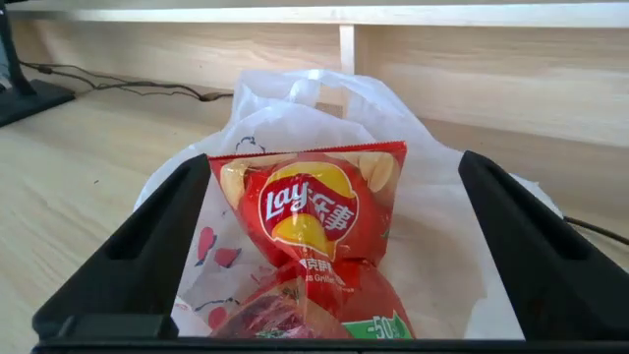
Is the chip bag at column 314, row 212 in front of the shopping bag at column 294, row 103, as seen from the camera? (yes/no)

yes

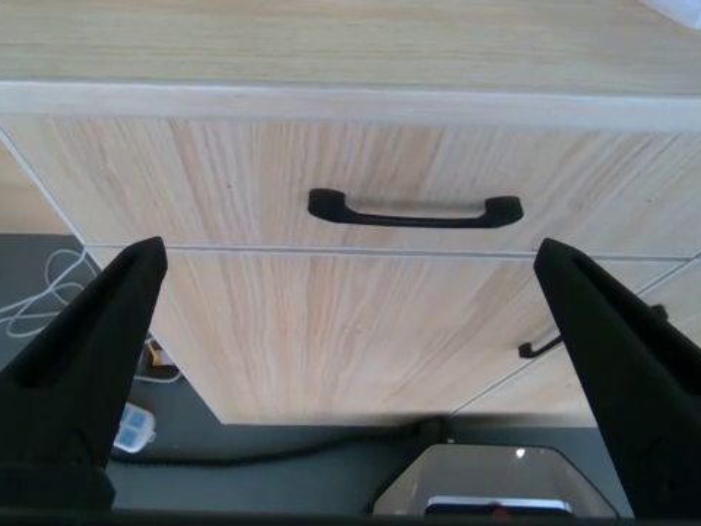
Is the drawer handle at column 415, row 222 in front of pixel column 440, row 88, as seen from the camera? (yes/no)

no

